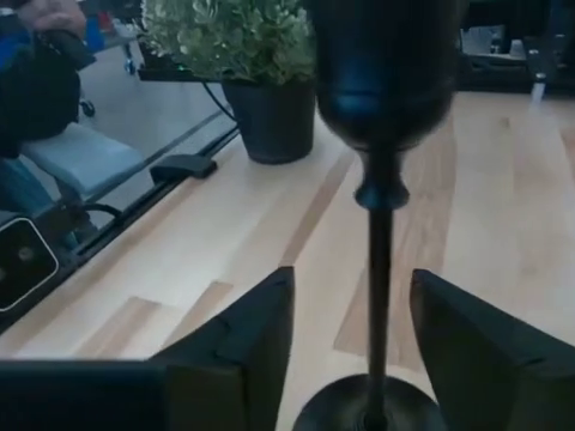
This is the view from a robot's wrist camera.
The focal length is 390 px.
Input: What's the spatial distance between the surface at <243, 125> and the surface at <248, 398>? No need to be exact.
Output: 0.30 m
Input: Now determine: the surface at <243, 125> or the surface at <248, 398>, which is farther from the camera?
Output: the surface at <243, 125>
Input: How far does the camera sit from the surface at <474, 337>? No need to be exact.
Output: 0.07 m
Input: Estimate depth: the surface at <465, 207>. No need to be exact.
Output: 0.27 m
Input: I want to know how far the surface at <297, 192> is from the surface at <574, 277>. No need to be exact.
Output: 0.19 m
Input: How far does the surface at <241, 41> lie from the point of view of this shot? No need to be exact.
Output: 0.26 m
